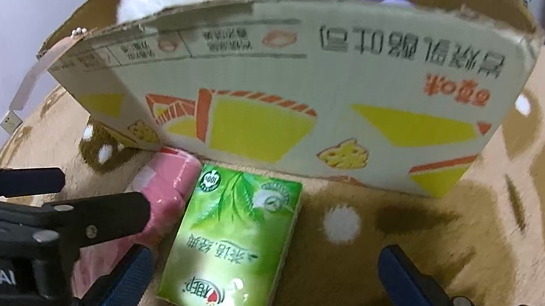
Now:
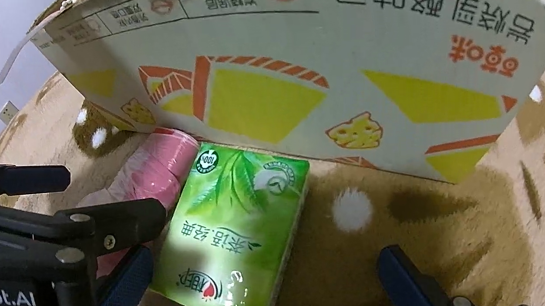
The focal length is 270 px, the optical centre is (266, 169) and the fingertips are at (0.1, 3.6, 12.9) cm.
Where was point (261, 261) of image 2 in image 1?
[258, 271]
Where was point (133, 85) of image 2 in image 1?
[140, 109]
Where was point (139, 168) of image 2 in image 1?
[146, 185]
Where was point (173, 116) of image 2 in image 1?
[177, 138]
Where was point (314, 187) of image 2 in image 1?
[307, 203]
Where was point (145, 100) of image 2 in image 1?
[150, 122]
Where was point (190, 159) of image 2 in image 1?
[194, 178]
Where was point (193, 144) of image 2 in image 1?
[196, 164]
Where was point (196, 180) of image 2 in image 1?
[200, 198]
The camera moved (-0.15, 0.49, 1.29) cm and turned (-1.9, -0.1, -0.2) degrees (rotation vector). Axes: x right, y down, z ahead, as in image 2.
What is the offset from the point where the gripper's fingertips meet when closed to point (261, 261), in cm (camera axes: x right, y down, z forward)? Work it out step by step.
In image 1: (258, 271)
Lens distortion: small
With the camera's turn undone = (258, 271) rotated by (1.9, 0.1, 0.2) degrees = (258, 261)
Parallax in x = 258 - 261 = -3 px, too small to triangulate
Depth ≈ 9.5 cm
Right of the camera ≈ -0.2 cm
Down from the camera ≈ 3.4 cm
Offset = (right, down, depth) - fingertips = (-0.2, 3.4, 9.5) - (0.1, 3.6, 12.9) = (-0.3, -0.2, -3.4) cm
Between the fingers? maybe
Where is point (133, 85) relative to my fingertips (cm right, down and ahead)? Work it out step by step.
In image 1: (140, 109)
Lens distortion: too large to triangulate
Depth ≈ 12.1 cm
Right of the camera ≈ -6.8 cm
Down from the camera ≈ -4.3 cm
Offset = (right, down, depth) - fingertips = (-6.8, -4.3, 12.1) - (0.1, 3.6, 12.9) = (-6.9, -7.9, -0.8) cm
Between the fingers? no
